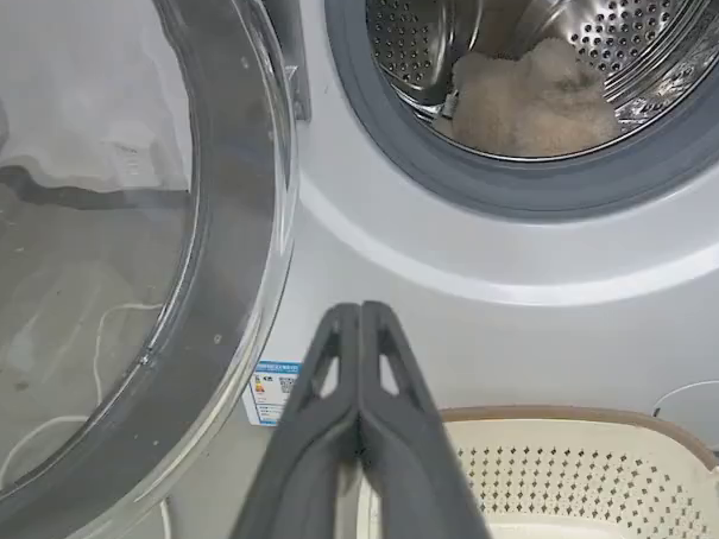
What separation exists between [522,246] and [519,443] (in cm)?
19.3

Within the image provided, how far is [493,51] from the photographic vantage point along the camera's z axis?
77.7 cm

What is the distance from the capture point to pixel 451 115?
2.504 feet

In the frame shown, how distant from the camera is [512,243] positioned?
0.516m

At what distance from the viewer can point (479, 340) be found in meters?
0.566

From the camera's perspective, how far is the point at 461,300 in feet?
1.770

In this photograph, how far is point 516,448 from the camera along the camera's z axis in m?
0.557

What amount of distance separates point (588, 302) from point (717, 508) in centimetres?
19.9

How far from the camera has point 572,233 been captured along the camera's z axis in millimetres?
503

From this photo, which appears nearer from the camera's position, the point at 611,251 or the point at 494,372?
the point at 611,251

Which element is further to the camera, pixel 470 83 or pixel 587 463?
pixel 470 83

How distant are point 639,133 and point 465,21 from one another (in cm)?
35.1

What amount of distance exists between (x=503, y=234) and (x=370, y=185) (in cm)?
12.5

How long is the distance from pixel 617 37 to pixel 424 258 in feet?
1.393

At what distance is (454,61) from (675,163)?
0.419 metres

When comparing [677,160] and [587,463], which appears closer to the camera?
[677,160]

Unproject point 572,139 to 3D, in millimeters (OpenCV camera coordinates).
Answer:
(219, -133, 595)

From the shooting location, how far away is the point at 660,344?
21.27 inches

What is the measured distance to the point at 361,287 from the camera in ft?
1.776

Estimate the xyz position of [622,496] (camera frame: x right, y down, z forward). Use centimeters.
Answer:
(26.2, 22.8, 56.6)

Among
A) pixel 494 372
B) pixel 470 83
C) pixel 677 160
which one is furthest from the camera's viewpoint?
pixel 470 83

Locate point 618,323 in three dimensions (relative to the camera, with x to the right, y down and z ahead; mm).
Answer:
(240, 51, 531)

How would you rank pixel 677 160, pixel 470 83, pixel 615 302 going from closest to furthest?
pixel 677 160
pixel 615 302
pixel 470 83
